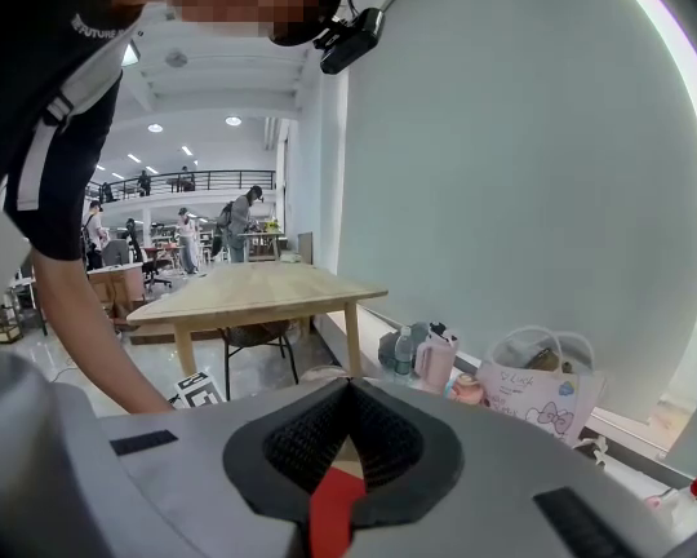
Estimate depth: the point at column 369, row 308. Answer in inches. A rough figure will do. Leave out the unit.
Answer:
49
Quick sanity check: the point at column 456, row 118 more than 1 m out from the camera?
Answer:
Nope.
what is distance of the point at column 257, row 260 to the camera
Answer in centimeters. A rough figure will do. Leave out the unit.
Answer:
243
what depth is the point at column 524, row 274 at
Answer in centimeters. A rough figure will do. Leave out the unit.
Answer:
43
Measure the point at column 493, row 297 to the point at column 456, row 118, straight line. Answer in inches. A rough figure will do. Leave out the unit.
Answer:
25
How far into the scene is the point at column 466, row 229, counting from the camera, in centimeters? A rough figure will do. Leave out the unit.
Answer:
60
